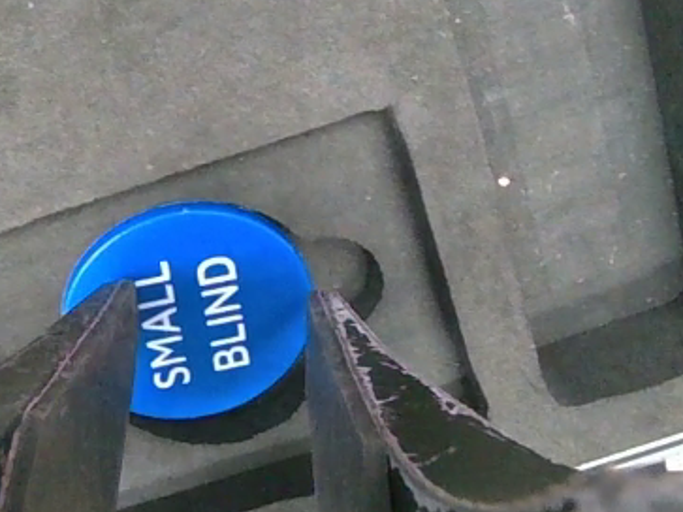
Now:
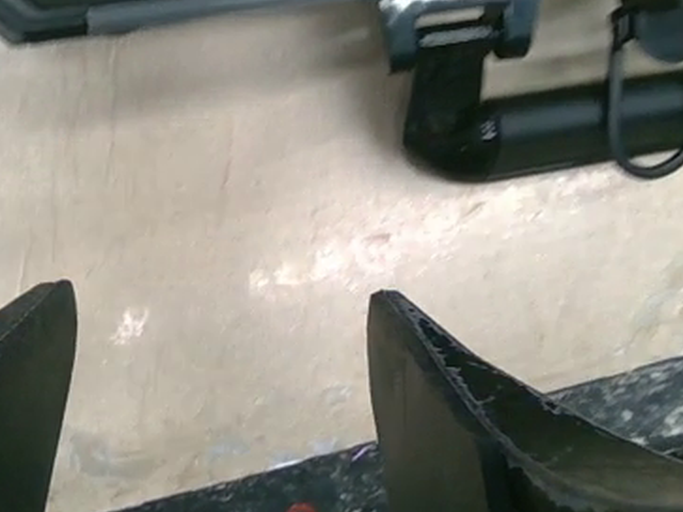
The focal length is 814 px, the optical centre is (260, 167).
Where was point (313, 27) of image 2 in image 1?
out of view
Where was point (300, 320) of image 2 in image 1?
out of view
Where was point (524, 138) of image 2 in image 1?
out of view
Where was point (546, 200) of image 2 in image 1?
out of view
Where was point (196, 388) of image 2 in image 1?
out of view
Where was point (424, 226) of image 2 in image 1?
out of view
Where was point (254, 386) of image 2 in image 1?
out of view
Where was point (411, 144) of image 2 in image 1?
out of view
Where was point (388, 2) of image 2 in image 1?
out of view
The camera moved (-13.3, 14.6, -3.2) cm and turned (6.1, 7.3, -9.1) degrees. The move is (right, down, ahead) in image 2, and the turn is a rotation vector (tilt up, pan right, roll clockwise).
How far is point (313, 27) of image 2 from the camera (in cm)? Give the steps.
Match in image 1: out of view, so can't triangulate
Depth: about 22.5 cm
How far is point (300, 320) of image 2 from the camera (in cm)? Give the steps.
Match in image 1: out of view, so can't triangulate
Depth: about 24.0 cm
